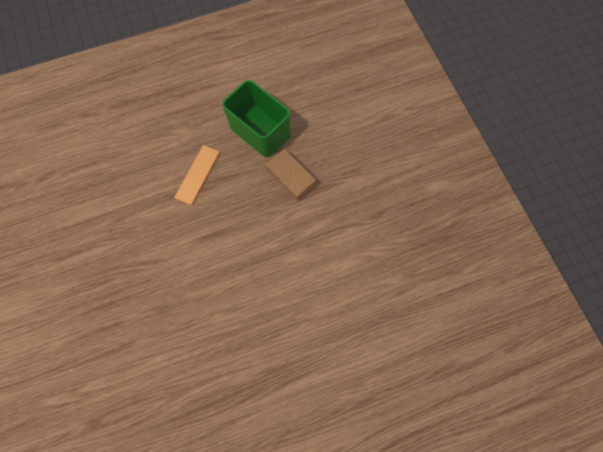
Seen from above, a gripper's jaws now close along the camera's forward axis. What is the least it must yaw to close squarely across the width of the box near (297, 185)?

47 deg

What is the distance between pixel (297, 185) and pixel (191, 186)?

200 mm

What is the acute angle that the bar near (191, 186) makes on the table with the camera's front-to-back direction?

24 deg

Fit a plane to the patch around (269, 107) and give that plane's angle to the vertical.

0 deg

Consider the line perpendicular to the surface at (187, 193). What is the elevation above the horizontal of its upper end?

90 deg

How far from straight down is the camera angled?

16 deg

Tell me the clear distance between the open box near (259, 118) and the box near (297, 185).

15 mm

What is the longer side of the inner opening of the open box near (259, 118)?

103 mm

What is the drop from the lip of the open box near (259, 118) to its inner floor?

72 mm

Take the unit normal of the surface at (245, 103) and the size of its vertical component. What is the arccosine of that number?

89 deg

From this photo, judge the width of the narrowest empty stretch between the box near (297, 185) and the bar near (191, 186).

98 mm

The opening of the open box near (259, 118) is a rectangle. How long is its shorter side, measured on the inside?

68 mm

